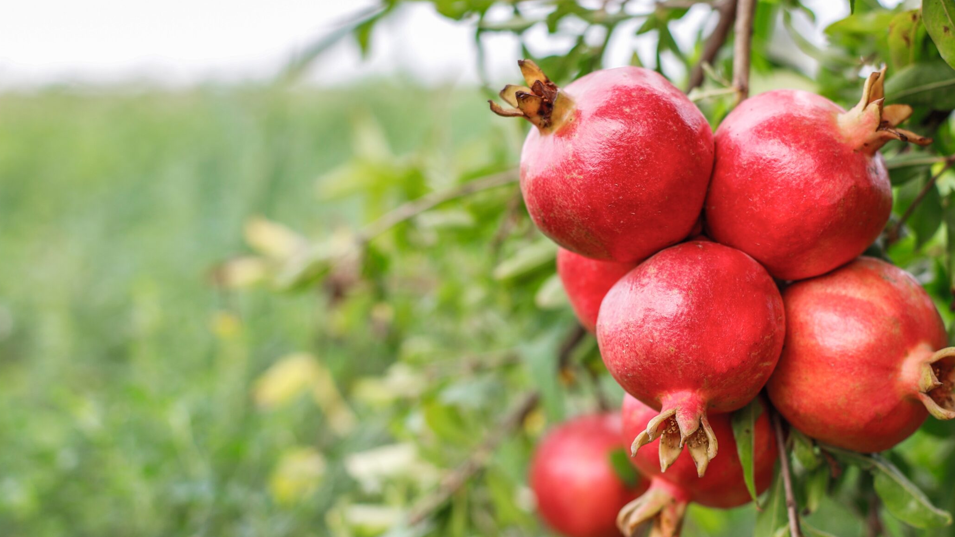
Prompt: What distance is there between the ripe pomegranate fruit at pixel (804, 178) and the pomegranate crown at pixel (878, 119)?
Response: ~4.0 cm

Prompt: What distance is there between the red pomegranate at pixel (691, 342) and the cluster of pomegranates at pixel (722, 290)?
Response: ~2.6 cm

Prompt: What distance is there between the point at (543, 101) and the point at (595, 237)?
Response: ~6.2 cm

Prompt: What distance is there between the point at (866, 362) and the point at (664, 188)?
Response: ~11.0 cm

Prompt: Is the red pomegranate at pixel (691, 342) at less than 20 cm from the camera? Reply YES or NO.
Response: NO

